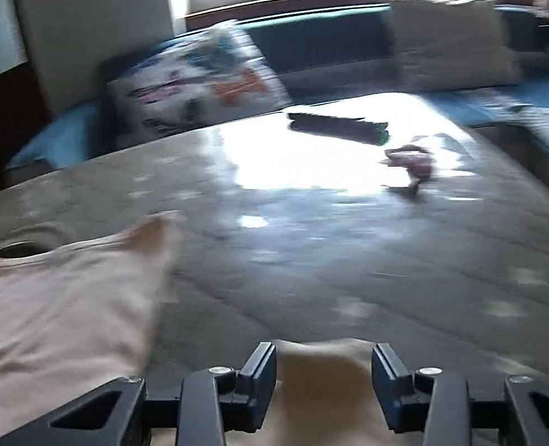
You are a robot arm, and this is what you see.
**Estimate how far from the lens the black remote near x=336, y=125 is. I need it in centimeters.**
53

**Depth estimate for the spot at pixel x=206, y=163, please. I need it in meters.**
0.51

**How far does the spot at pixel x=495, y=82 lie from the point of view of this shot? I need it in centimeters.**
161

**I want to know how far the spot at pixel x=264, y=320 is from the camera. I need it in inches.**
11

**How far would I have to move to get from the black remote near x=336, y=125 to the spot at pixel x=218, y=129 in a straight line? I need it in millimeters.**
186

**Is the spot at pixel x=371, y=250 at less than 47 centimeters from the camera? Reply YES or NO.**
YES

